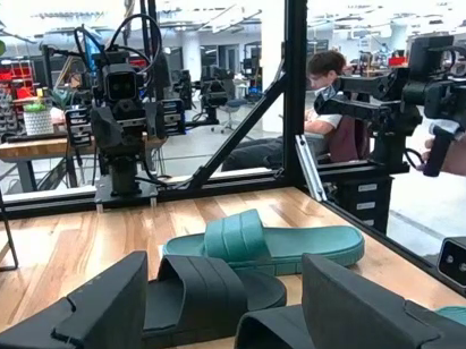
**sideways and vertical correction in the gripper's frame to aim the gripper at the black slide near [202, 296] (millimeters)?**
It's 5 millimeters to the left and 149 millimeters down in the gripper's frame.

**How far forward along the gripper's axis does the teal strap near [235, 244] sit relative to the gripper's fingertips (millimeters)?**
Roughly 323 millimeters ahead of the tips.

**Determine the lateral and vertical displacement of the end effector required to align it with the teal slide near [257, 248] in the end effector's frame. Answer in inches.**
The sideways and vertical offset from the gripper's axis to the teal slide near [257, 248] is 2.6 inches to the right and 5.9 inches down.

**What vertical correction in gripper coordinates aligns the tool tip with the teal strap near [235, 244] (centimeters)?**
The up/down move of the end effector in its own frame that lines it up with the teal strap near [235, 244] is 14.6 centimeters down.

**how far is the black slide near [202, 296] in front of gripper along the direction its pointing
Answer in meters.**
The black slide near [202, 296]: 0.212 meters.

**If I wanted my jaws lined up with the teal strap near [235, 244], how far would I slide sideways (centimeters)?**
Best guess: 3.8 centimeters to the right.

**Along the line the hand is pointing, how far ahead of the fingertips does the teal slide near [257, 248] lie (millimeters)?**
316 millimeters more.

